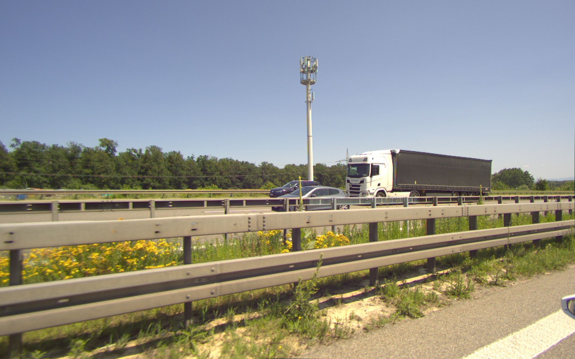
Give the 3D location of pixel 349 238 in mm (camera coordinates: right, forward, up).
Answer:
(1249, 6140, -1140)

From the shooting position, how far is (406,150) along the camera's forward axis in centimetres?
2279

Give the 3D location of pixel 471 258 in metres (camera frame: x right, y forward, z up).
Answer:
(3.34, 5.41, -1.36)

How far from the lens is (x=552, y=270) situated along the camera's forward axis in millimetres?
5256

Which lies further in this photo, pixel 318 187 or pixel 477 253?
pixel 318 187

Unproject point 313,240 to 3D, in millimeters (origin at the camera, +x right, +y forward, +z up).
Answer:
(411, 5042, -977)

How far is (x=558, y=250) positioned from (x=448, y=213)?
121 inches

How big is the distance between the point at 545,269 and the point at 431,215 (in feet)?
8.33

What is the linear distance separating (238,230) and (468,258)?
4.50m

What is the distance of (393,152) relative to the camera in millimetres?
22439

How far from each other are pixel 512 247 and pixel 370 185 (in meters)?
15.8

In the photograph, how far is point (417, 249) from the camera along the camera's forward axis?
424cm

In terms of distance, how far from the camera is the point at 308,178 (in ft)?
256

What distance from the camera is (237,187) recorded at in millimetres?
33318

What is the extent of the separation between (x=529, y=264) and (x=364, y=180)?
1761cm

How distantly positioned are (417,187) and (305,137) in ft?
184

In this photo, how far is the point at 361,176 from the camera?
22934mm

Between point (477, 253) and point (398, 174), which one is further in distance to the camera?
point (398, 174)

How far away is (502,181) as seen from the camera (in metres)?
64.9

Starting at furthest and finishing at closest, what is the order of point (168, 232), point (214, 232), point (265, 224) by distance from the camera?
point (265, 224) → point (214, 232) → point (168, 232)

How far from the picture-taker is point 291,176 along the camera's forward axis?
5.65 meters

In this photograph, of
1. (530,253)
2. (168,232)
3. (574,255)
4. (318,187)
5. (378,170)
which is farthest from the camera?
(378,170)

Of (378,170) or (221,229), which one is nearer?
(221,229)
